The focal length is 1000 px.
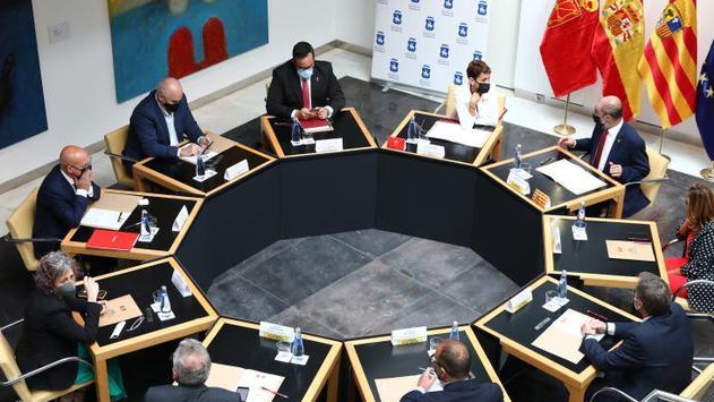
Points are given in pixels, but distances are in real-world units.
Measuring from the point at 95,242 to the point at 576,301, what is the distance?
3143 mm

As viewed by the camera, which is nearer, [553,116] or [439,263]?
[439,263]

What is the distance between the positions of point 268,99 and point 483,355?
11.4 ft

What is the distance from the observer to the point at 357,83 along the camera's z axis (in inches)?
441

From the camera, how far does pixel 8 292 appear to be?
746cm

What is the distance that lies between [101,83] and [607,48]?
15.7ft

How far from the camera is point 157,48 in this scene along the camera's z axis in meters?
9.67

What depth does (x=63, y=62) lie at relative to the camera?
8827mm

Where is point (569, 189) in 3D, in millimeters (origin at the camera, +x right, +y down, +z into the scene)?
(1576, -83, 7454)

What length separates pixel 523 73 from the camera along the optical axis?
35.2ft

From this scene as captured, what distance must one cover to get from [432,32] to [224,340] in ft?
18.6

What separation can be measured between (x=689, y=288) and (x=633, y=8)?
3.65 meters

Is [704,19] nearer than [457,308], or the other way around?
[457,308]

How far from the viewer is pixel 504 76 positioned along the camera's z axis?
35.8 feet

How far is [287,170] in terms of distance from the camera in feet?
25.8

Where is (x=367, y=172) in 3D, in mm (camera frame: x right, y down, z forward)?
(82, -227, 8093)

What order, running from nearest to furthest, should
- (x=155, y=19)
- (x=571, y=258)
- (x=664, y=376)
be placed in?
1. (x=664, y=376)
2. (x=571, y=258)
3. (x=155, y=19)

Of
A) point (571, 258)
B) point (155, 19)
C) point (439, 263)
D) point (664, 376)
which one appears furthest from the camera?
point (155, 19)

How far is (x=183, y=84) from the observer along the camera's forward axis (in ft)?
33.4

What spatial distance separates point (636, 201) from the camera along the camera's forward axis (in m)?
7.81

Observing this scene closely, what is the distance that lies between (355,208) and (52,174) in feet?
8.29

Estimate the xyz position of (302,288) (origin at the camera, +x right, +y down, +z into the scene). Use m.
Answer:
(-0.42, 0.67, 7.67)

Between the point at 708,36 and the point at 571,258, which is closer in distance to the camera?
the point at 571,258
